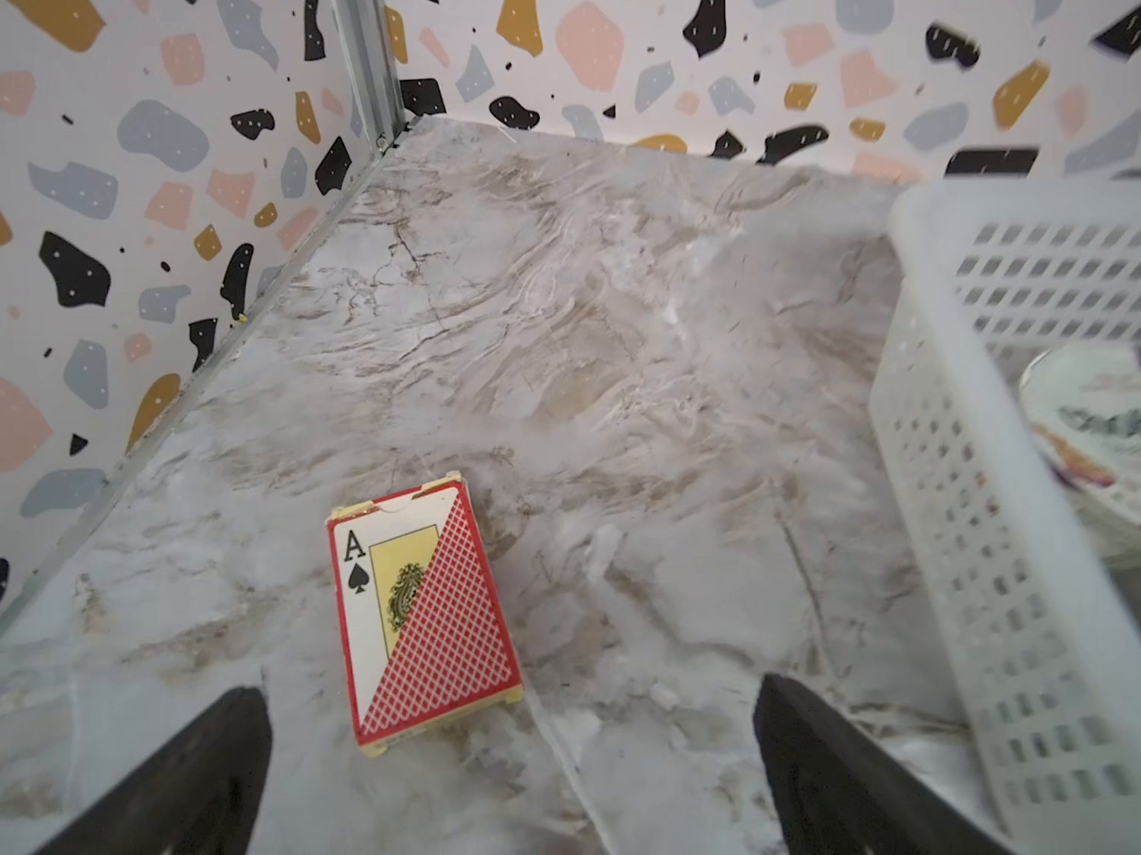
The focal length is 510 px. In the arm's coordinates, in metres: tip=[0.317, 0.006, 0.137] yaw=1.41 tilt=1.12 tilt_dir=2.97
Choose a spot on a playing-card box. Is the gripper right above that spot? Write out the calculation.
Playing-card box: pixel (424, 626)
Going straight down, the gripper lands at: (512, 773)
Error right in the picture ≈ -0.036 m
Error up in the picture ≈ 0.045 m
Picture right, in the arm's axes = (cos(yaw), sin(yaw)) = (cos(1.41), sin(1.41)) = (0.160, 0.987)
Picture up, in the arm's axes = (-sin(yaw), cos(yaw)) = (-0.987, 0.160)
Move = error right × picture right + error up × picture up = -0.036 × (0.160, 0.987) + 0.045 × (-0.987, 0.160) = (-0.050, -0.028) m
Goal = tip + move = (0.317, 0.006) + (-0.050, -0.028) = (0.267, -0.022) m
Length of the move = √((-0.050)² + (-0.028)²) = 0.057 m
Lined up (within 0.02 m)? 0.057 ≥ 0.02, so no
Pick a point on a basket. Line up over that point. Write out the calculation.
Basket: pixel (1037, 265)
Going straight down, the gripper lands at: (512, 773)
Error right in the picture ≈ 0.241 m
Error up in the picture ≈ 0.176 m
Picture right, in the arm's axes = (cos(yaw), sin(yaw)) = (cos(1.41), sin(1.41)) = (0.160, 0.987)
Picture up, in the arm's axes = (-sin(yaw), cos(yaw)) = (-0.987, 0.160)
Move = error right × picture right + error up × picture up = 0.241 × (0.160, 0.987) + 0.176 × (-0.987, 0.160) = (-0.135, 0.266) m
Goal = tip + move = (0.317, 0.006) + (-0.135, 0.266) = (0.182, 0.272) m
Length of the move = √((-0.135)² + 0.266²) = 0.298 m
Already lined up (within 0.02 m)? 0.298 ≥ 0.02, so no
